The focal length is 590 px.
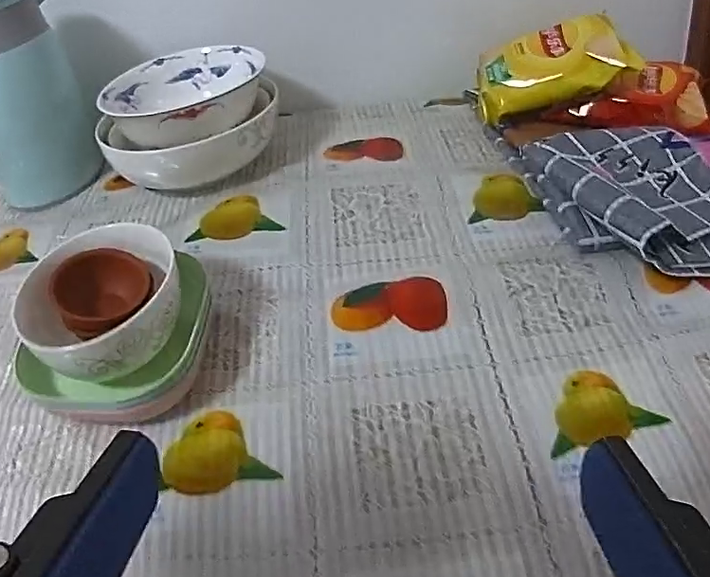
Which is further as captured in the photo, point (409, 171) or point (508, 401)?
point (409, 171)

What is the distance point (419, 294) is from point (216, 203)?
0.719 ft

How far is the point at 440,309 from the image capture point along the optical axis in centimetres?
41.7

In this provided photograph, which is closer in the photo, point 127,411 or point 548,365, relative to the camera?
point 127,411

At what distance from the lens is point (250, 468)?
1.092ft

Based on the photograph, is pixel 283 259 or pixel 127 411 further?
pixel 283 259

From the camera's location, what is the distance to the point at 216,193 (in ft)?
1.824

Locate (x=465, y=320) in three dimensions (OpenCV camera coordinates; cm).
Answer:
(7.8, 2.3, 40.8)

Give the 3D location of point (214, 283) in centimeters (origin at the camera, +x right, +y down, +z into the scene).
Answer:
(-11.2, -0.4, 45.7)

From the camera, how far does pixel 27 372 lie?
35.3 cm

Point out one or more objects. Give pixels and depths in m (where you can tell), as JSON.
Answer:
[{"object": "checked cloth", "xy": [673, 196], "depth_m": 0.457}, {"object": "larger white bowl", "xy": [190, 158], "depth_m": 0.505}, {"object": "blue-patterned bowl", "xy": [185, 92]}, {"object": "light blue thermos jug", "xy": [28, 101], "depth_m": 0.506}]

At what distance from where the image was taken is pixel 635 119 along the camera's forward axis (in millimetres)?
556

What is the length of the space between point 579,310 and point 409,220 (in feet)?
0.554

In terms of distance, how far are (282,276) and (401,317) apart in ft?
0.343

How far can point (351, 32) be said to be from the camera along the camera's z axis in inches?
25.26

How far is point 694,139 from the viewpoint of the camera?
19.57 inches

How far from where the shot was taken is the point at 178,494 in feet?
1.052

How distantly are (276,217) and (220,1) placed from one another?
0.953 ft
